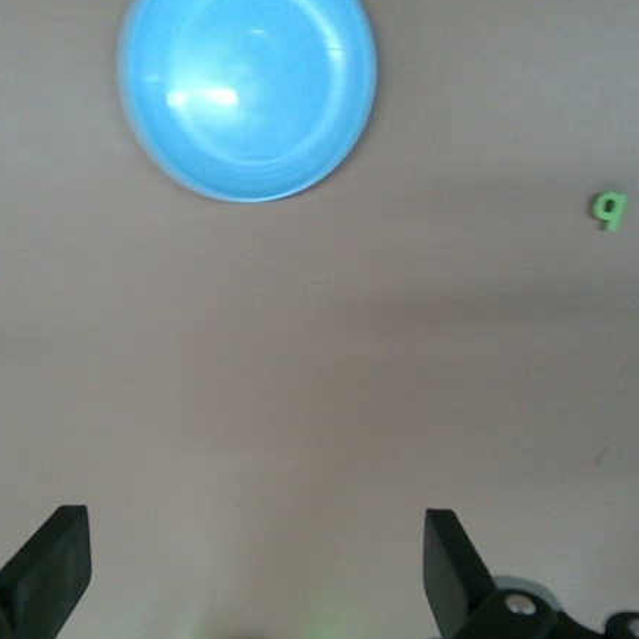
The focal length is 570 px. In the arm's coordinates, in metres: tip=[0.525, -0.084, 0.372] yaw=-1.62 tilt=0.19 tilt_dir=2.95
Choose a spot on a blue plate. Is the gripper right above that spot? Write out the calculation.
Blue plate: pixel (246, 63)
Spot straight below the gripper: (291, 283)
Offset right in the picture ≈ -0.033 m
Offset up in the picture ≈ 0.187 m
Picture right, in the arm's axes = (cos(yaw), sin(yaw)) = (cos(-1.62), sin(-1.62)) = (-0.049, -0.999)
Picture up, in the arm's axes = (-sin(yaw), cos(yaw)) = (0.999, -0.049)
Move = offset right × picture right + offset up × picture up = -0.033 × (-0.049, -0.999) + 0.187 × (0.999, -0.049) = (0.188, 0.024) m
New position = tip + move = (0.525, -0.084) + (0.188, 0.024) = (0.713, -0.060) m
Distance to move = √(0.188² + 0.024²) = 0.190 m
Lined up (within 0.02 m)? 0.190 ≥ 0.02, so no
